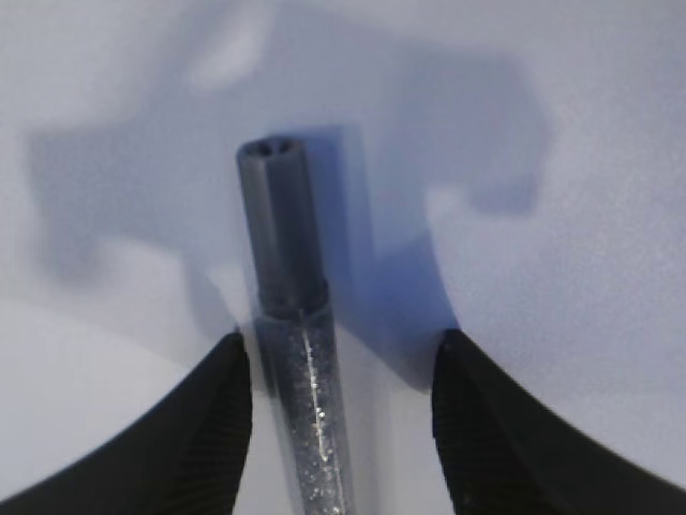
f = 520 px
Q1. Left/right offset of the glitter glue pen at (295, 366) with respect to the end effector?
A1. left 0.9 centimeters

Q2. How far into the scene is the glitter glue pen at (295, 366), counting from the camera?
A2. approximately 10.7 centimeters

